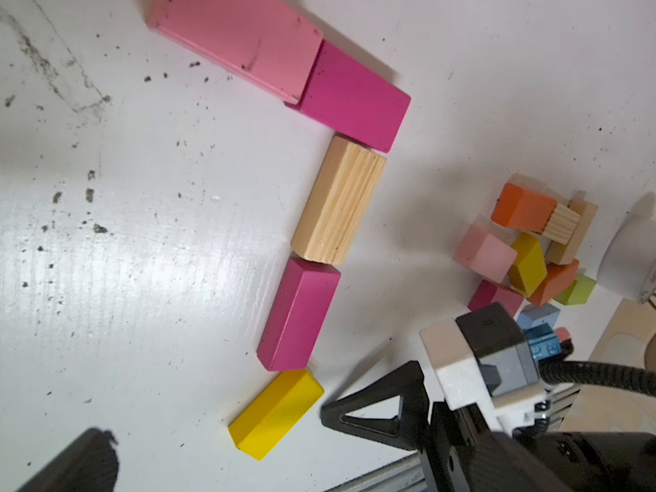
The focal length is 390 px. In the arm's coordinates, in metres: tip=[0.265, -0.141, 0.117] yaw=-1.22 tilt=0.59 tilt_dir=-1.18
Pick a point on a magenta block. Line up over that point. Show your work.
Magenta block: pixel (352, 99)
Going straight down, the gripper lands at: (168, 262)
Offset right in the image ≈ 0.085 m
Offset up in the image ≈ 0.061 m
Image right, in the arm's axes = (cos(yaw), sin(yaw)) = (cos(-1.22), sin(-1.22)) = (0.344, -0.939)
Image up, in the arm's axes = (-sin(yaw), cos(yaw)) = (0.939, 0.344)
Move = offset right × image right + offset up × image up = 0.085 × (0.344, -0.939) + 0.061 × (0.939, 0.344) = (0.087, -0.059) m
New position = tip + move = (0.265, -0.141) + (0.087, -0.059) = (0.352, -0.200) m
Distance to move = √(0.087² + (-0.059)²) = 0.105 m
Already lined up (within 0.02 m)? 0.105 ≥ 0.02, so no
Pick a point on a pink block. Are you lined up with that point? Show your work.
Pink block: pixel (216, 12)
Going straight down, the gripper lands at: (168, 262)
Offset right in the image ≈ 0.024 m
Offset up in the image ≈ 0.092 m
Image right, in the arm's axes = (cos(yaw), sin(yaw)) = (cos(-1.22), sin(-1.22)) = (0.344, -0.939)
Image up, in the arm's axes = (-sin(yaw), cos(yaw)) = (0.939, 0.344)
Move = offset right × image right + offset up × image up = 0.024 × (0.344, -0.939) + 0.092 × (0.939, 0.344) = (0.095, 0.009) m
New position = tip + move = (0.265, -0.141) + (0.095, 0.009) = (0.360, -0.132) m
Distance to move = √(0.095² + 0.009²) = 0.095 m
Lined up (within 0.02 m)? 0.095 ≥ 0.02, so no
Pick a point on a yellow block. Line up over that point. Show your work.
Yellow block: pixel (294, 392)
Going straight down, the gripper lands at: (168, 262)
Offset right in the image ≈ 0.058 m
Offset up in the image ≈ -0.099 m
Image right, in the arm's axes = (cos(yaw), sin(yaw)) = (cos(-1.22), sin(-1.22)) = (0.344, -0.939)
Image up, in the arm's axes = (-sin(yaw), cos(yaw)) = (0.939, 0.344)
Move = offset right × image right + offset up × image up = 0.058 × (0.344, -0.939) + (-0.099) × (0.939, 0.344) = (-0.073, -0.089) m
New position = tip + move = (0.265, -0.141) + (-0.073, -0.089) = (0.192, -0.230) m
Distance to move = √((-0.073)² + (-0.089)²) = 0.115 m
Already lined up (within 0.02 m)? 0.115 ≥ 0.02, so no
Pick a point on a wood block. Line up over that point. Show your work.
Wood block: pixel (352, 169)
Going straight down, the gripper lands at: (168, 262)
Offset right in the image ≈ 0.089 m
Offset up in the image ≈ 0.029 m
Image right, in the arm's axes = (cos(yaw), sin(yaw)) = (cos(-1.22), sin(-1.22)) = (0.344, -0.939)
Image up, in the arm's axes = (-sin(yaw), cos(yaw)) = (0.939, 0.344)
Move = offset right × image right + offset up × image up = 0.089 × (0.344, -0.939) + 0.029 × (0.939, 0.344) = (0.058, -0.074) m
New position = tip + move = (0.265, -0.141) + (0.058, -0.074) = (0.323, -0.215) m
Distance to move = √(0.058² + (-0.074)²) = 0.094 m
Already lined up (within 0.02 m)? 0.094 ≥ 0.02, so no
